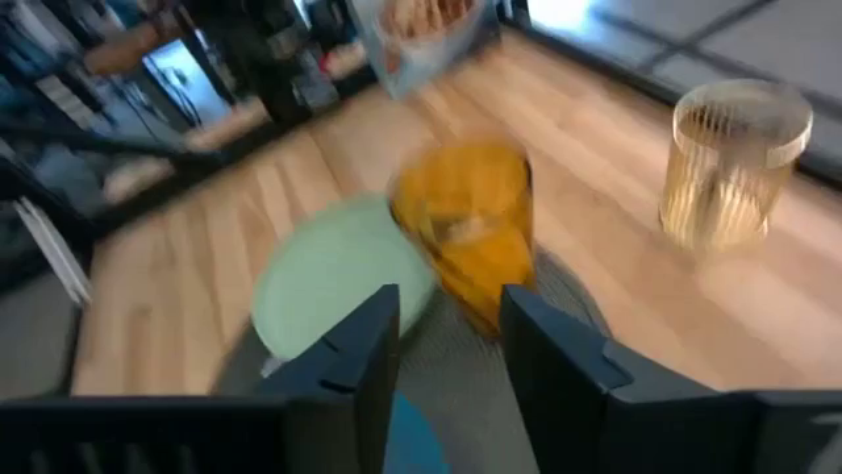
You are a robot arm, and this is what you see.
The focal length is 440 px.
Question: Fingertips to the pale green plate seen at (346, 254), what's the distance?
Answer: roughly 0.386 metres

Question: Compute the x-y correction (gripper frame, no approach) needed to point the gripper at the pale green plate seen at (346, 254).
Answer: left: 0.091 metres; down: 0.130 metres

